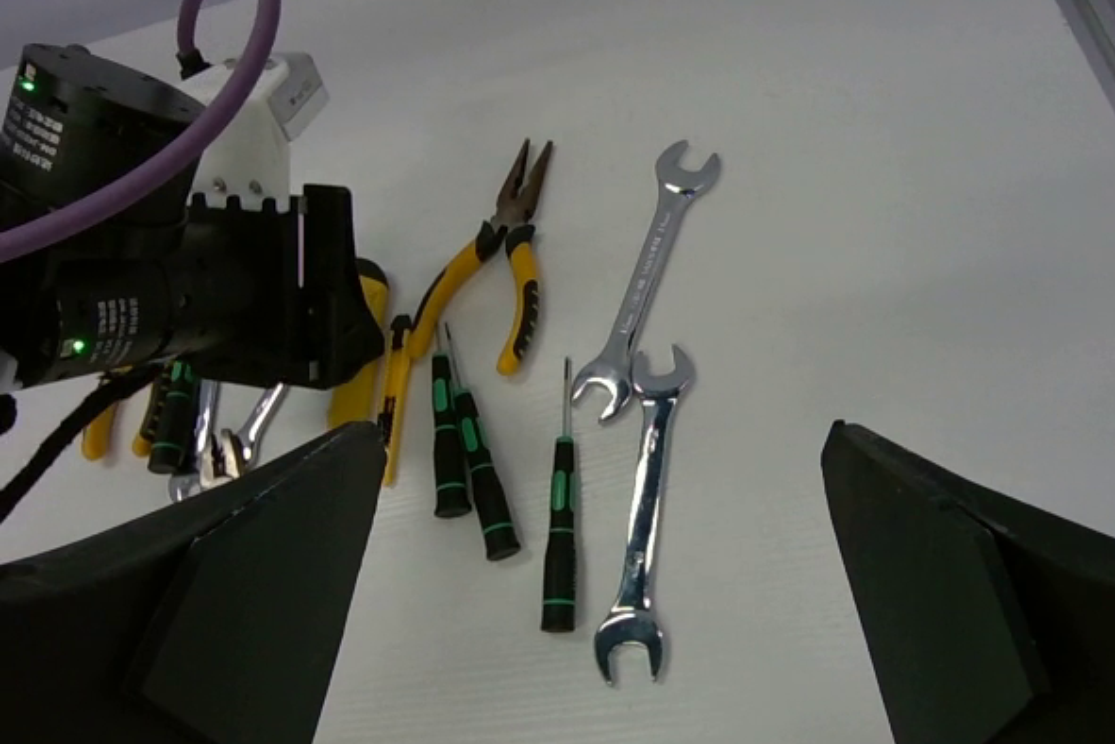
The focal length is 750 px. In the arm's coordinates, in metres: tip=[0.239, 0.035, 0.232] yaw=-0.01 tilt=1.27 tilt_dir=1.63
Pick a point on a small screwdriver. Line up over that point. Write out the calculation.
Small screwdriver: pixel (497, 522)
Spot straight below the gripper: (710, 567)
Error right in the picture ≈ -0.105 m
Error up in the picture ≈ 0.023 m
Picture right, in the arm's axes = (cos(yaw), sin(yaw)) = (cos(-0.01), sin(-0.01)) = (1.000, -0.010)
Picture up, in the arm's axes = (-sin(yaw), cos(yaw)) = (0.010, 1.000)
Move = error right × picture right + error up × picture up = -0.105 × (1.000, -0.010) + 0.023 × (0.010, 1.000) = (-0.105, 0.024) m
Goal = tip + move = (0.239, 0.035) + (-0.105, 0.024) = (0.134, 0.059) m
Length of the move = √((-0.105)² + 0.024²) = 0.108 m
Lined up to begin with (within 0.02 m)? 0.108 ≥ 0.02, so no
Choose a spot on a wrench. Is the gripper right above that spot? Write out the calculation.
Wrench: pixel (682, 186)
Spot straight below the gripper: (710, 567)
Error right in the picture ≈ -0.005 m
Error up in the picture ≈ 0.218 m
Picture right, in the arm's axes = (cos(yaw), sin(yaw)) = (cos(-0.01), sin(-0.01)) = (1.000, -0.010)
Picture up, in the arm's axes = (-sin(yaw), cos(yaw)) = (0.010, 1.000)
Move = error right × picture right + error up × picture up = -0.005 × (1.000, -0.010) + 0.218 × (0.010, 1.000) = (-0.003, 0.218) m
Goal = tip + move = (0.239, 0.035) + (-0.003, 0.218) = (0.236, 0.253) m
Length of the move = √((-0.003)² + 0.218²) = 0.218 m
Lined up (within 0.02 m)? 0.218 ≥ 0.02, so no
